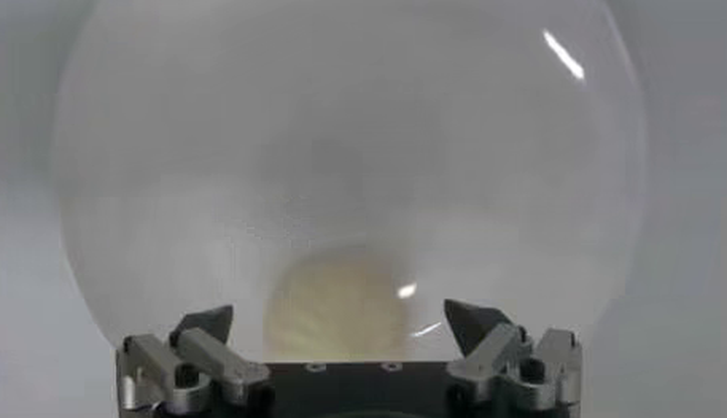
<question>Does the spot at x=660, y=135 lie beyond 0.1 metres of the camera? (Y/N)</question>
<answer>Y</answer>
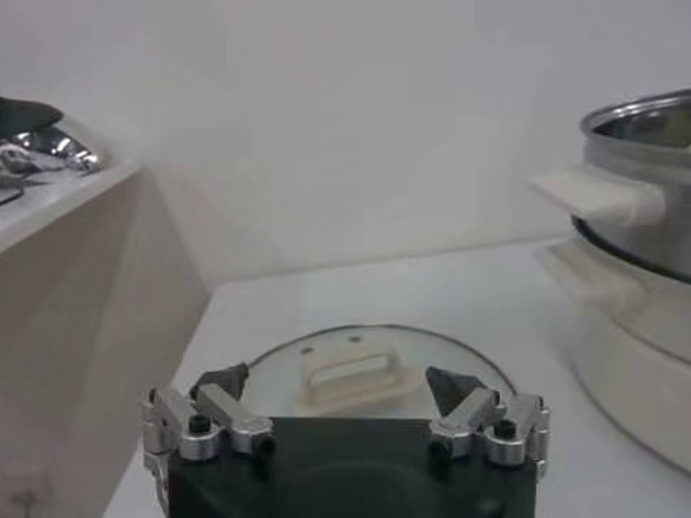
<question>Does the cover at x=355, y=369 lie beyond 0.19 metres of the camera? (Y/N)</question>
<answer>Y</answer>
